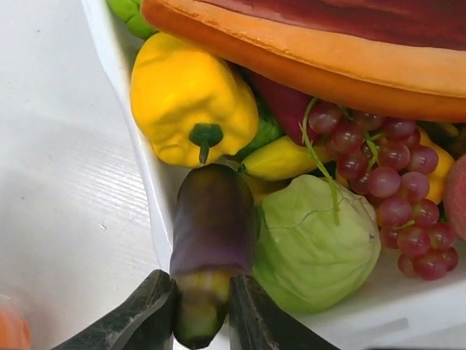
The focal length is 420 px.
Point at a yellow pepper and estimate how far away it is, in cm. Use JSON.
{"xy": [193, 107], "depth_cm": 23.7}
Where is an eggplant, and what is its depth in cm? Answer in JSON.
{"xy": [213, 220], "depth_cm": 17.0}
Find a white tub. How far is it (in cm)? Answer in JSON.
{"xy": [400, 309], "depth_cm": 23.8}
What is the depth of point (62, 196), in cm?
41.6
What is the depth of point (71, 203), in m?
0.41
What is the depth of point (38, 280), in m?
0.41
